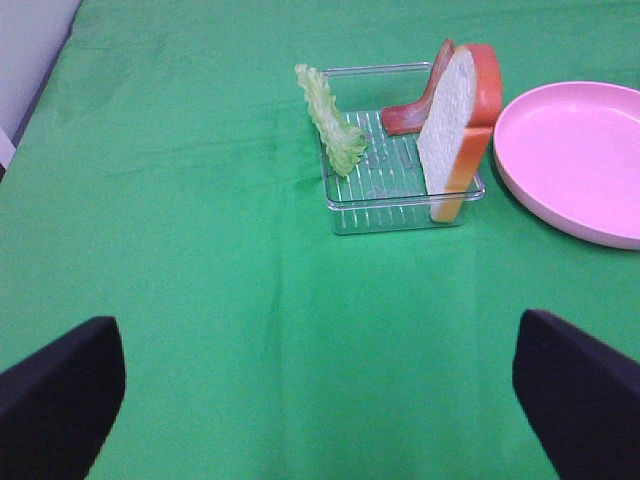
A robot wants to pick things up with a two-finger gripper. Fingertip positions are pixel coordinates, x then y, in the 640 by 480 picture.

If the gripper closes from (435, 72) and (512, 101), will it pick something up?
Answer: Yes

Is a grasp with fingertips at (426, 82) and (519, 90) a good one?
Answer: Yes

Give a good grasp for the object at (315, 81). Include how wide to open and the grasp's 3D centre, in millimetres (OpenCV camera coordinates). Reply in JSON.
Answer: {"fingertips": [[429, 102], [515, 81]], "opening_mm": 76, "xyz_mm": [123, -100, 393]}

